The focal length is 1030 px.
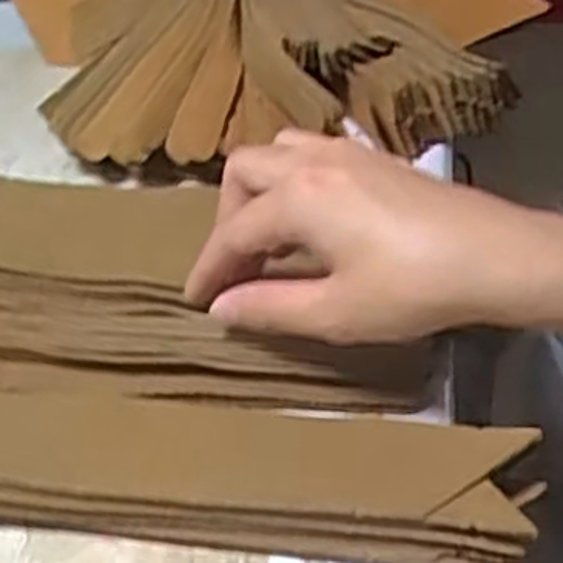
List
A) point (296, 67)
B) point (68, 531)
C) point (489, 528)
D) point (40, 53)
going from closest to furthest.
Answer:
point (489, 528) → point (68, 531) → point (296, 67) → point (40, 53)

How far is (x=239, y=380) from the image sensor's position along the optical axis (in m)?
0.399

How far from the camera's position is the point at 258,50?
1.568 ft

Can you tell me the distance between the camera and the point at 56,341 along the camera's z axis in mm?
417

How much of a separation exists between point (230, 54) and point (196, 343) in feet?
0.498

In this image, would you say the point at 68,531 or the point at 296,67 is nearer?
the point at 68,531

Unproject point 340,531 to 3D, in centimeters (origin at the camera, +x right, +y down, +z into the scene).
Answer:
(2.0, 8.5, 34.5)

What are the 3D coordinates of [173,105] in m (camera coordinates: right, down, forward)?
(-0.049, -0.081, 0.476)

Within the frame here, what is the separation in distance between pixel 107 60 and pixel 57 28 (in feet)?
0.356

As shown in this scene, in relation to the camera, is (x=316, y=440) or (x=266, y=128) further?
(x=266, y=128)

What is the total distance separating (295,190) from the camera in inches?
13.88

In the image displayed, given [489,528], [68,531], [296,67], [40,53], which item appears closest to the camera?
[489,528]

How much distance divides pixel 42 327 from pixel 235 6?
7.15 inches

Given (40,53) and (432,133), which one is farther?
(40,53)

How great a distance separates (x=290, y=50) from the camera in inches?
18.39

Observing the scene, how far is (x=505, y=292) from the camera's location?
1.097 feet

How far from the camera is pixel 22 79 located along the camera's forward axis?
1.902 feet

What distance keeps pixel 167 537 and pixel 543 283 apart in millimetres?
159

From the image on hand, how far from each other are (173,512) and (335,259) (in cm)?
10.4

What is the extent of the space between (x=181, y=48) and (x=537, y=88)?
144.9 cm

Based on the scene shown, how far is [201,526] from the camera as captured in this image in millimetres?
356

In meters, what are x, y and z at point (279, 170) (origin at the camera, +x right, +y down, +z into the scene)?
(0.000, -0.041, 0.381)

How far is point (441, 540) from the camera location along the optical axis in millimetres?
339
